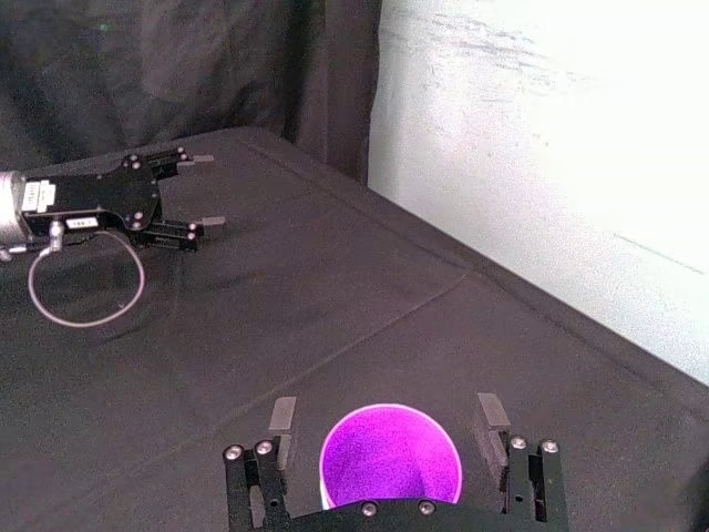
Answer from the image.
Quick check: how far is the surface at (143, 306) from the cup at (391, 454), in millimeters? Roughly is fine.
They're about 305 mm apart.

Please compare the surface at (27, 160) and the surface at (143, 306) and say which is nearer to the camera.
Looks like the surface at (143, 306).

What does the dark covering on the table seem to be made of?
Black fabric

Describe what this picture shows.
A cup with a bright purple interior sits between the fingers of a gripper over a black-covered table, with another black robot gripper at the left and a white wall at the right.

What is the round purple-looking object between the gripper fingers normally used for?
Holding drinks

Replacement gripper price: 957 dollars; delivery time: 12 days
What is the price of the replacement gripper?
The replacement gripper costs 957 dollars.

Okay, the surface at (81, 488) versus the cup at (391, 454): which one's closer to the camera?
I'd say the cup at (391, 454).

